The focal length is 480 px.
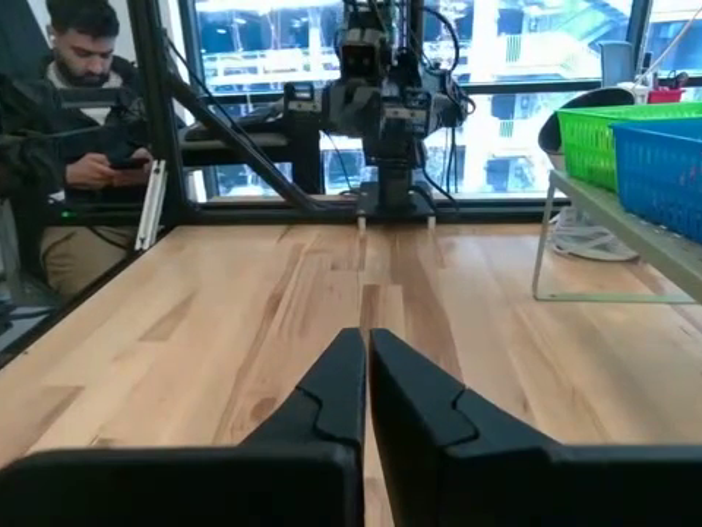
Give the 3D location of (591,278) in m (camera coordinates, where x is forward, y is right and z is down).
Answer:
(0.554, 0.274, 0.018)

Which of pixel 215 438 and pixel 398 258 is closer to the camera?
pixel 215 438

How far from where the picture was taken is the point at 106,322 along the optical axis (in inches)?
18.89

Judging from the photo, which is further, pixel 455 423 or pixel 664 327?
pixel 664 327

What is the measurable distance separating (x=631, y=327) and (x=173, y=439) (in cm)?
41.6

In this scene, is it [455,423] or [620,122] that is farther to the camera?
[620,122]

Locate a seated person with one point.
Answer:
[92,117]

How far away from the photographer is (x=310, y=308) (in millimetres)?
505

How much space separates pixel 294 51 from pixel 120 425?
134.33 inches

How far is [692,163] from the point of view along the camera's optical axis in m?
0.27

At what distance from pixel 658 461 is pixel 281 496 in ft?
0.09

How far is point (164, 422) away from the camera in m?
0.34

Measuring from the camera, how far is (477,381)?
386mm

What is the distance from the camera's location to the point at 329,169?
1288mm

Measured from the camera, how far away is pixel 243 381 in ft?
1.28

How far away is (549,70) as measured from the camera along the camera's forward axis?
11.050 ft

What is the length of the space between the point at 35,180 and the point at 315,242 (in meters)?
0.50

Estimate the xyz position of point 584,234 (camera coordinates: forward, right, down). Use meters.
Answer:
(0.620, 0.297, -0.036)
